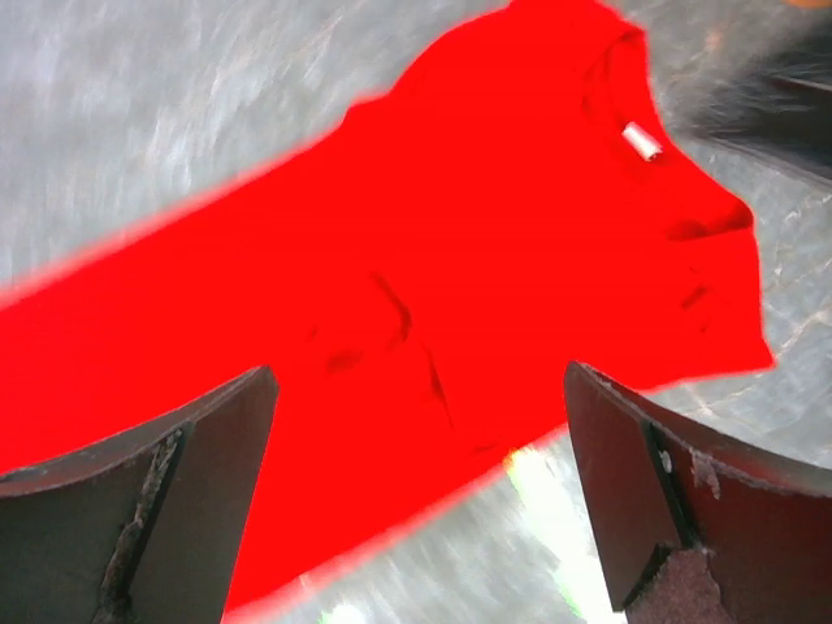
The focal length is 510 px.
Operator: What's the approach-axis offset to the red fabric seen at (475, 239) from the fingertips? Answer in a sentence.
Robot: Along the tool axis, the red fabric seen at (475, 239) sits beyond the tool tip by 161 millimeters.
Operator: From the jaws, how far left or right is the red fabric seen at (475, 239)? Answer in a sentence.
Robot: Centering the tool tip on the red fabric seen at (475, 239) calls for a sideways translation of 35 millimeters right.
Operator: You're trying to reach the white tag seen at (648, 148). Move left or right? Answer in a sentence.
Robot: Relative to the gripper, the white tag seen at (648, 148) is on the right.
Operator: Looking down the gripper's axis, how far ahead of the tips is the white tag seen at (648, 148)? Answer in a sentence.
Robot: For the fingertips to be even with the white tag seen at (648, 148), the arm must advance 217 millimeters.
